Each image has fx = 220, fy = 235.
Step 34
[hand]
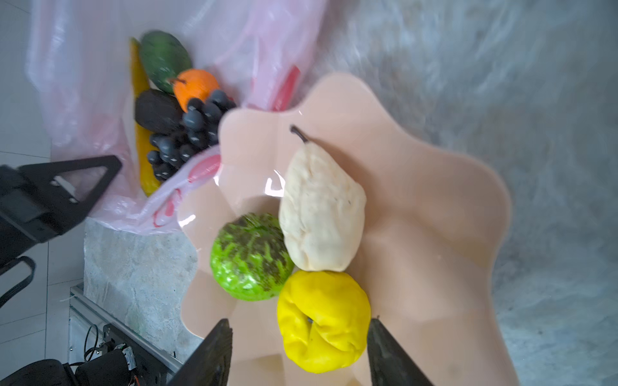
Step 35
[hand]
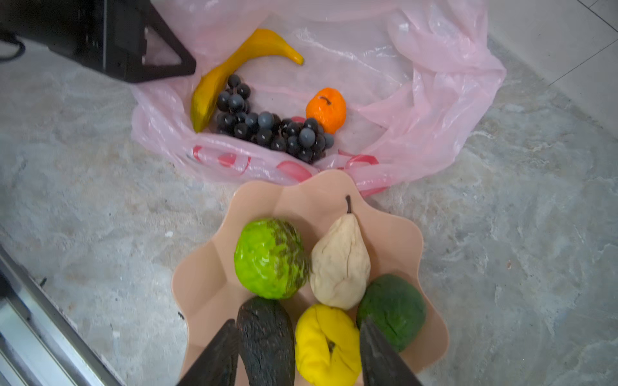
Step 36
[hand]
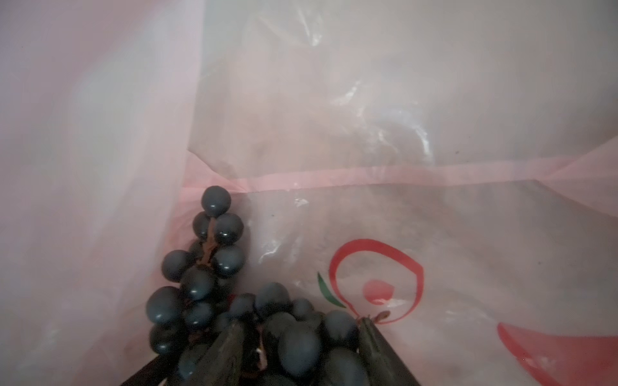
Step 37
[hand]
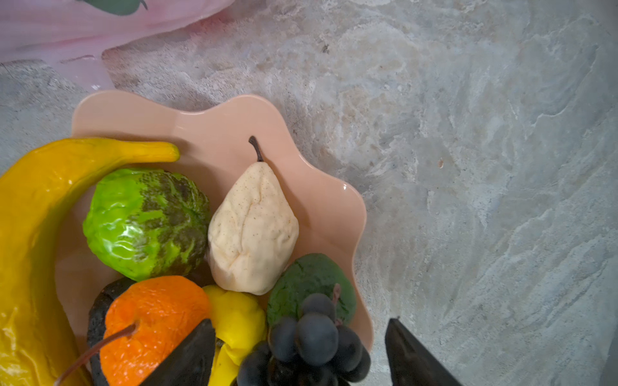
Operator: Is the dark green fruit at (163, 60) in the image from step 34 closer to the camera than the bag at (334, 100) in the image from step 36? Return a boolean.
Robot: False
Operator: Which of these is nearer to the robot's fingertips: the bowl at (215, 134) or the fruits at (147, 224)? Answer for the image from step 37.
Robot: fruits
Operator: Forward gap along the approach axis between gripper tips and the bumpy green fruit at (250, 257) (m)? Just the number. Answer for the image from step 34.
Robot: 0.070
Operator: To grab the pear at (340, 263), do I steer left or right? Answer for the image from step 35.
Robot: right
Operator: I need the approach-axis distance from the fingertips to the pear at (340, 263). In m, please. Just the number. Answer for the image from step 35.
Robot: 0.101
